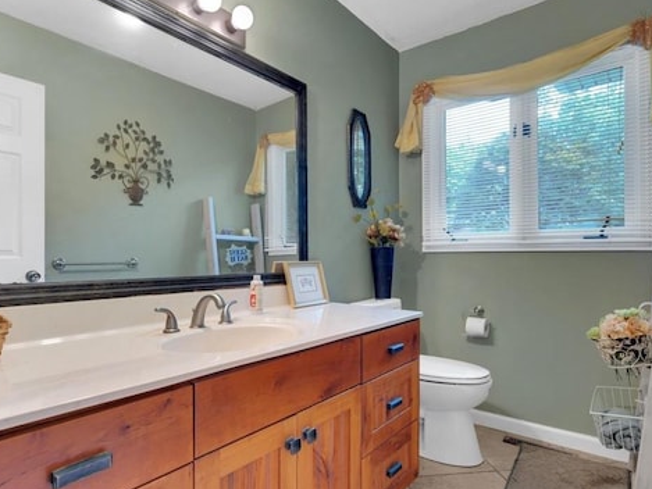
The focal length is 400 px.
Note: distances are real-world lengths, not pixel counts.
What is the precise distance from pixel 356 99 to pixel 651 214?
64.5 inches

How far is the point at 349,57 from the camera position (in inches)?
93.7

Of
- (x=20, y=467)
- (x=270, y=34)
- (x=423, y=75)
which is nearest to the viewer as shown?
(x=20, y=467)

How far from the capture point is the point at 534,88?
229 cm

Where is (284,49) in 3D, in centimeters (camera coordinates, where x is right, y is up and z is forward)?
(-20, 94, 194)

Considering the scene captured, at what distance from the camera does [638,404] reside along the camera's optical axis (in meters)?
1.85

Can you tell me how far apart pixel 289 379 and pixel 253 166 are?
1.02 m

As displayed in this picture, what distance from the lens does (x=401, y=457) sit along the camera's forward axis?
1.55 meters

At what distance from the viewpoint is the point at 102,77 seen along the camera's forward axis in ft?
4.12

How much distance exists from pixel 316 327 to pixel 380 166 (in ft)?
5.09

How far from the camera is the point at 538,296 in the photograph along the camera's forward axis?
2.30 metres

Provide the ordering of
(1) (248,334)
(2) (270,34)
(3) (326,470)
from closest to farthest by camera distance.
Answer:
(3) (326,470) < (1) (248,334) < (2) (270,34)

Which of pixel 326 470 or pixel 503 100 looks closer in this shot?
pixel 326 470

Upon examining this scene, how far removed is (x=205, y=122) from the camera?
61.8 inches

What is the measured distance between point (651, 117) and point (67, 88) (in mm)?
2457

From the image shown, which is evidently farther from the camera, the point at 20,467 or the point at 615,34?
the point at 615,34

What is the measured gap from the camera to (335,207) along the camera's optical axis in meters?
2.24

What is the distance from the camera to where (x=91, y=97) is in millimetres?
1224

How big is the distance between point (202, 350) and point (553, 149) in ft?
7.03

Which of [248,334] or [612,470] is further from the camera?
[612,470]

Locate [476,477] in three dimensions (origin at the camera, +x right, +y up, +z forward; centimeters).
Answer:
(72, -112, 190)

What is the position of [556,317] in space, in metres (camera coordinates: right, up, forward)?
(1.28, -0.41, 2.25)

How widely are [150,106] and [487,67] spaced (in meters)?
2.04
